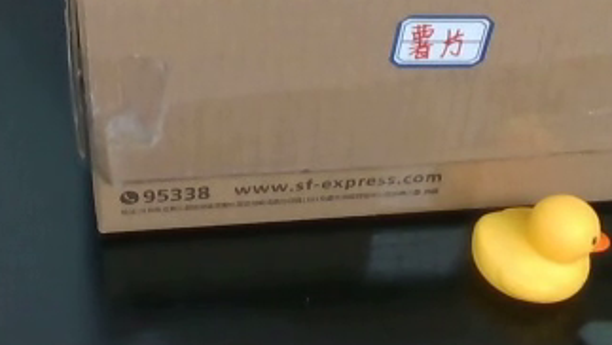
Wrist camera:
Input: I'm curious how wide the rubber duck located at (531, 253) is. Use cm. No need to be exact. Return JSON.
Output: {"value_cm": 5}
